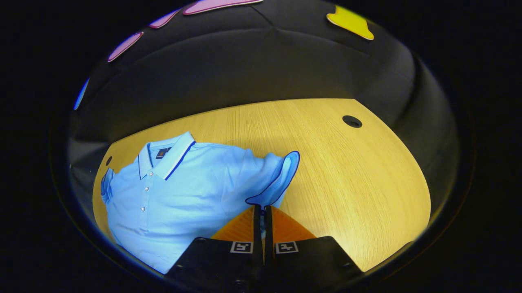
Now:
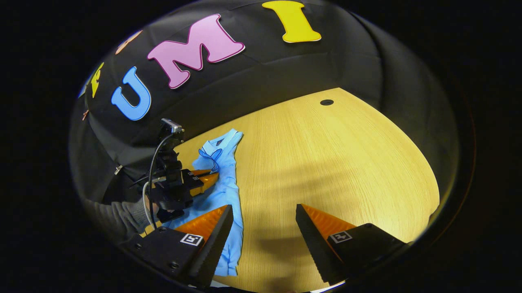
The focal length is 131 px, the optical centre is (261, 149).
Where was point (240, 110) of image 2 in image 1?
[203, 101]
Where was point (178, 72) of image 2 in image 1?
out of view
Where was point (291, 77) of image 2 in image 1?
[310, 66]
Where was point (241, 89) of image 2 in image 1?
[217, 62]
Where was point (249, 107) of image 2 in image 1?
[220, 97]
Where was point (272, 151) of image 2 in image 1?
hidden
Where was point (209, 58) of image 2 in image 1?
out of view
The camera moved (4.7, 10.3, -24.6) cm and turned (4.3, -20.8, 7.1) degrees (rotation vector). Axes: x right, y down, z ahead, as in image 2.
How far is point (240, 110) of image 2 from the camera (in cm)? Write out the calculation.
Match in image 1: (203, 101)
Lens distortion: too large to triangulate
Depth by eye ≈ 57.3 cm
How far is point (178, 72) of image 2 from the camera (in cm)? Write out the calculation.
Match in image 1: out of view, so can't triangulate
Depth by eye ≈ 35.8 cm
